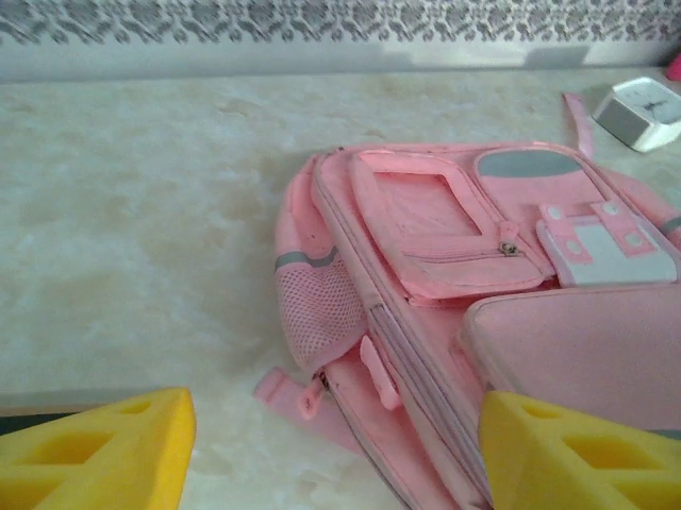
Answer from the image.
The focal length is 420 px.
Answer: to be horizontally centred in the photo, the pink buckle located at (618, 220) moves left.
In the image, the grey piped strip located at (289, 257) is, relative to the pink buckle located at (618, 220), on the left.
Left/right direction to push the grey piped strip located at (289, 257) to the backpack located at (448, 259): right.
